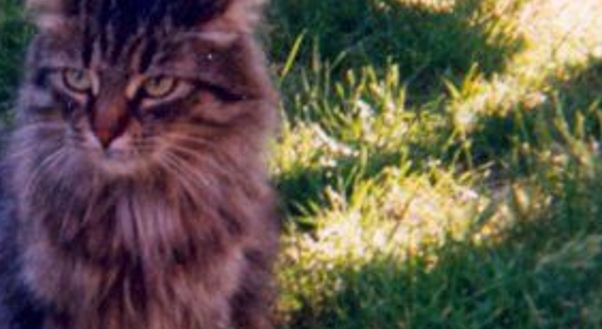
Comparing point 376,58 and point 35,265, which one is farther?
point 376,58

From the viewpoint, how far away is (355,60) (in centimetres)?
390

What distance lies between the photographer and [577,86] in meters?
3.50

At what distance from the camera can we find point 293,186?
10.1 ft

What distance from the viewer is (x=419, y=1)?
13.8 ft

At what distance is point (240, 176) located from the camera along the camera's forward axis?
2331mm

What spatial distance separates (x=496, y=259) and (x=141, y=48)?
923mm

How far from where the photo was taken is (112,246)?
2273 mm

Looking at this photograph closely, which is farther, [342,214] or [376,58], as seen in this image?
[376,58]

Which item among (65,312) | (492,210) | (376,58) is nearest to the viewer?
(65,312)

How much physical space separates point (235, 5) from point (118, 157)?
38cm

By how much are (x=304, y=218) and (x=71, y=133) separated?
2.81ft

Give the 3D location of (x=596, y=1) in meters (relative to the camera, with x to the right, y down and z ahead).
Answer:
(1.05, -0.58, 4.27)

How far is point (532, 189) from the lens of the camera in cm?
294

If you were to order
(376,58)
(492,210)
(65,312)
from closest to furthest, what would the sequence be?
(65,312), (492,210), (376,58)

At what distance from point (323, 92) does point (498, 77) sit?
538 millimetres

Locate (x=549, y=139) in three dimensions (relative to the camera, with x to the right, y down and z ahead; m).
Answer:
(0.65, -0.06, 3.13)

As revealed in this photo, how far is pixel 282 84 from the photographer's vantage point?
372cm

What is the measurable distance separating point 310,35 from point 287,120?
722mm

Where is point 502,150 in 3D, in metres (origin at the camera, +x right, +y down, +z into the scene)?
(0.55, -0.04, 3.28)

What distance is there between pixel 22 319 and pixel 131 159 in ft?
1.35

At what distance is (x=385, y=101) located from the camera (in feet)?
11.1

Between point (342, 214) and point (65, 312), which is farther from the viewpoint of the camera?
point (342, 214)
